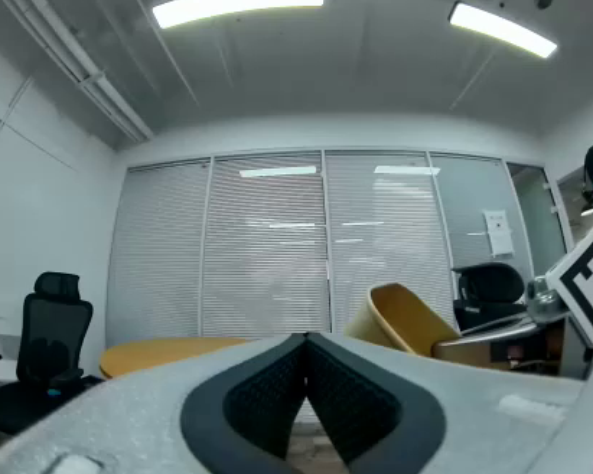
- farther-by the spot at (x=323, y=198) vs the spot at (x=137, y=353) (m): 0.85
- the spot at (x=453, y=239) → the spot at (x=456, y=203) length (m): 0.37
- the spot at (x=453, y=239) distance from viewpoint (m): 1.67
